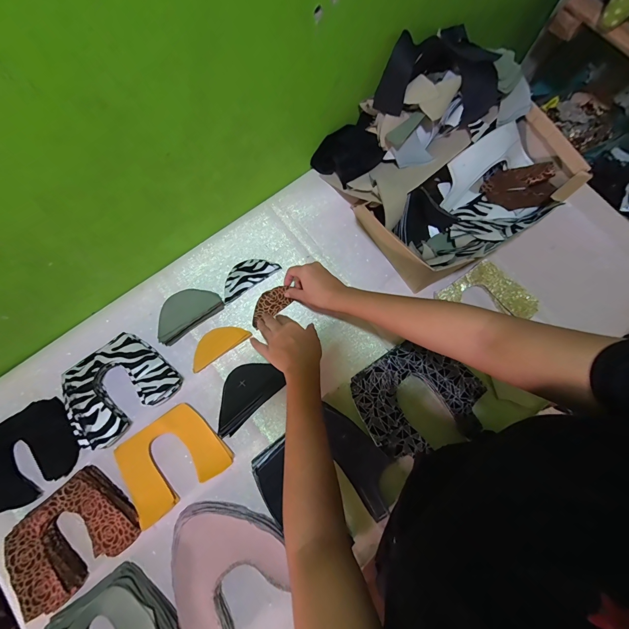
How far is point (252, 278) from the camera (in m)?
0.574
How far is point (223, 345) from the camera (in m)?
0.532
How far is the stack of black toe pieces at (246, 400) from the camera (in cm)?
51.9
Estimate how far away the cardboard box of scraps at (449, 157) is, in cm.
55.4
